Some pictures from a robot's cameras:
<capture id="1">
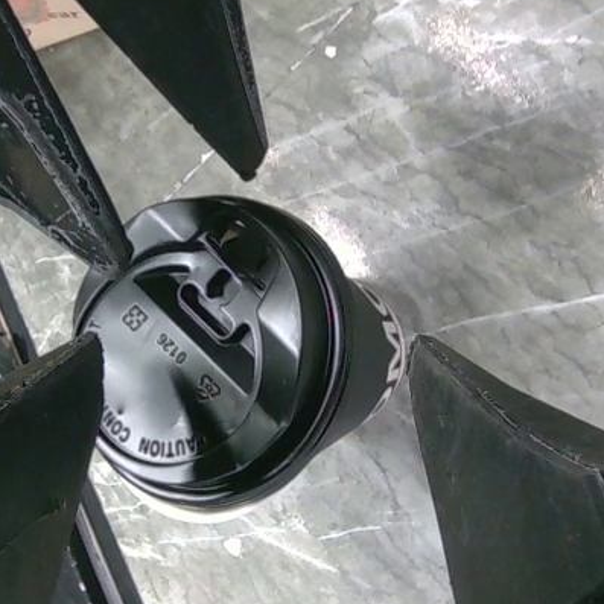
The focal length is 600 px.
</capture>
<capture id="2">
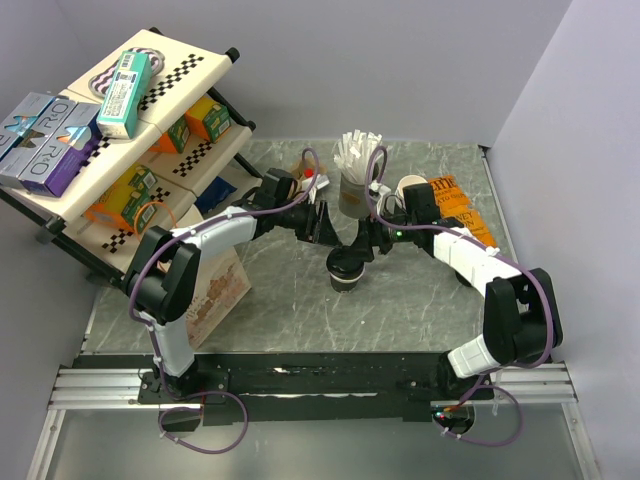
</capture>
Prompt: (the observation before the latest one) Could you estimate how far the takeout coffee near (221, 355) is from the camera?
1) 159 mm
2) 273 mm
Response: 1

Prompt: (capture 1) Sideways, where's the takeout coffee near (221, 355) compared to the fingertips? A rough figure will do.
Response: left by 10 mm

